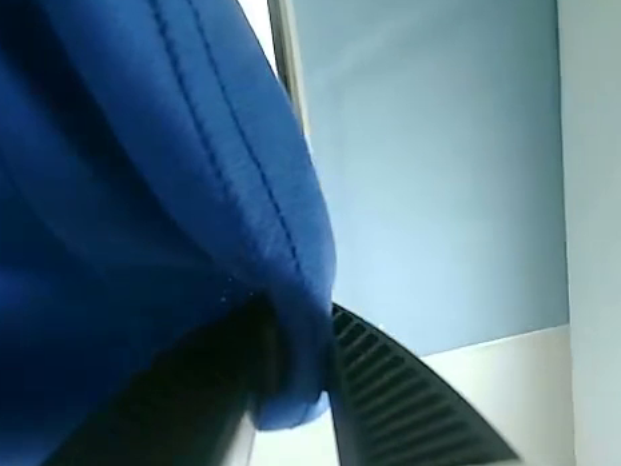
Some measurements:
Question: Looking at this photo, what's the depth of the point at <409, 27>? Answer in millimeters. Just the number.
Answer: 2652

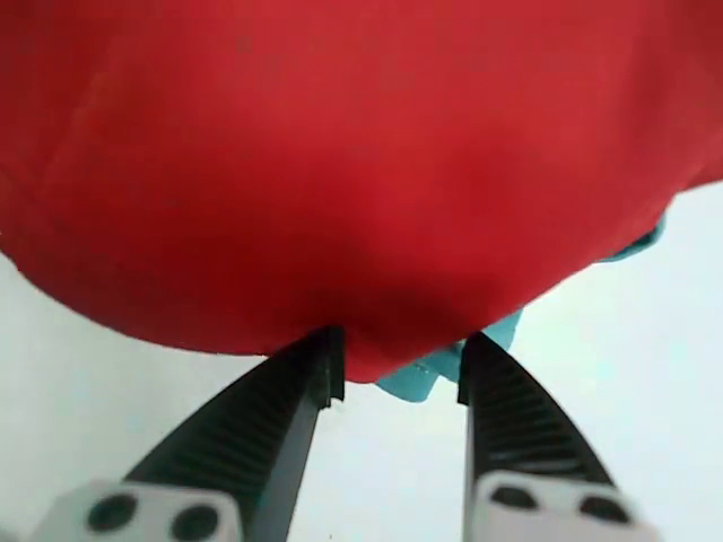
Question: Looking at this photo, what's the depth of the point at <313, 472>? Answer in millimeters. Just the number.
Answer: 222

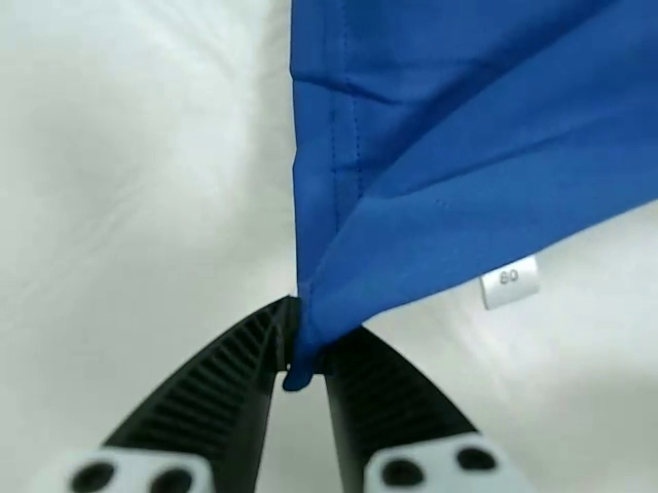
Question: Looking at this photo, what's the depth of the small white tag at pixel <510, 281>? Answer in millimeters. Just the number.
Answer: 173

